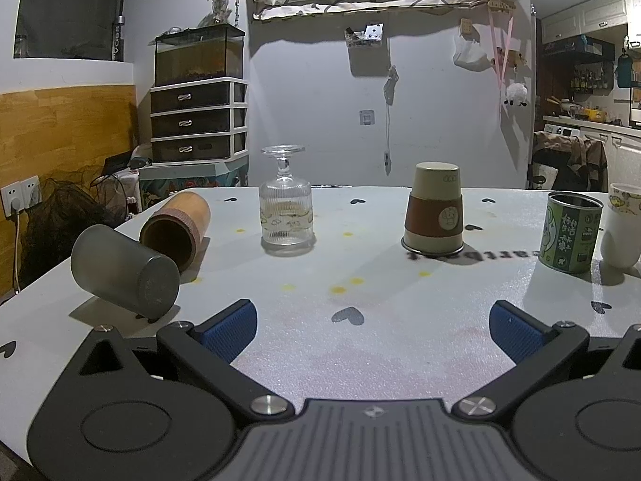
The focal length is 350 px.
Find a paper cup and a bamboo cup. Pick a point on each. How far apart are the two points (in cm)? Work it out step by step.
Paper cup: at (434, 209), depth ≈ 41.3 cm
Bamboo cup: at (176, 223), depth ≈ 37.6 cm
Difference in the image plane ≈ 30.8 cm
Depth difference = 41.3 - 37.6 = 3.7 cm
Total distance = sqrt(difference in the image plane^2 + depth difference^2) = sqrt(30.8^2 + 3.7^2) = 31.0 cm
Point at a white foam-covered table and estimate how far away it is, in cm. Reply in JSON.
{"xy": [374, 348], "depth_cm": 26.0}
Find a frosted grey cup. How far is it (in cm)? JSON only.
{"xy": [125, 270], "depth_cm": 24.7}
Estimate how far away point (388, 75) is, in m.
1.221
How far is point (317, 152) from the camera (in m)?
1.315
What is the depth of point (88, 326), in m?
0.244
